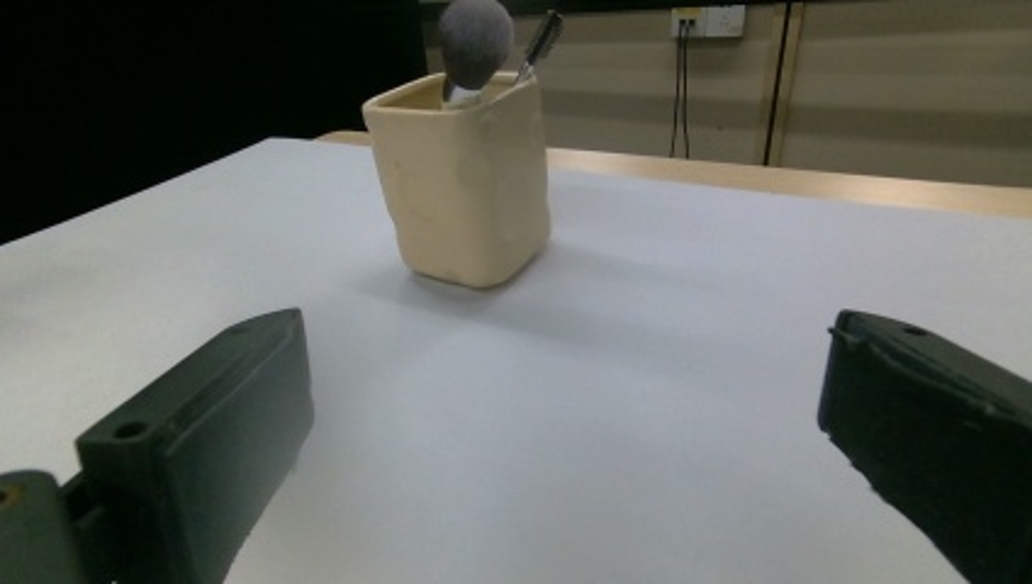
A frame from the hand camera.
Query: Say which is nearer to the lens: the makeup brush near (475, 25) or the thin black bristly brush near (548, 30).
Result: makeup brush
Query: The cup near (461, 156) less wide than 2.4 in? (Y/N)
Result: N
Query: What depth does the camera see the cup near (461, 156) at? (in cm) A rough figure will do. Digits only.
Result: 27
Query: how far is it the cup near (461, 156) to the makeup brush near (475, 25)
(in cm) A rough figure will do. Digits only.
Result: 6
